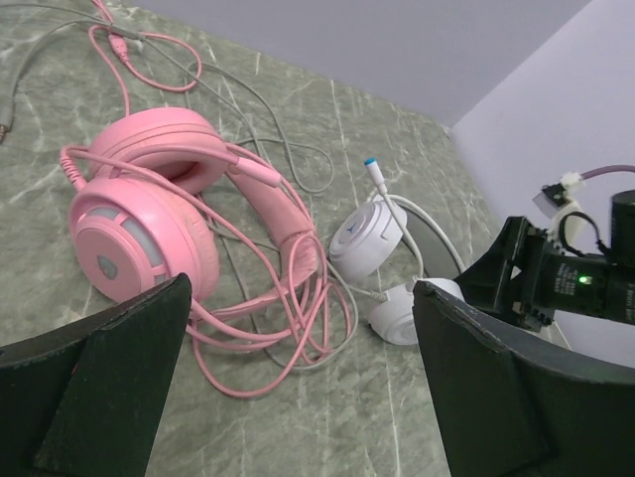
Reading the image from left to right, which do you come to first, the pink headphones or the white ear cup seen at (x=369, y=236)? the pink headphones
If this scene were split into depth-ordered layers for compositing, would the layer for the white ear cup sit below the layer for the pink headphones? yes
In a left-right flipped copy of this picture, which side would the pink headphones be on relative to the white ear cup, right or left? right
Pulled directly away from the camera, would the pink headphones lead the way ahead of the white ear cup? no
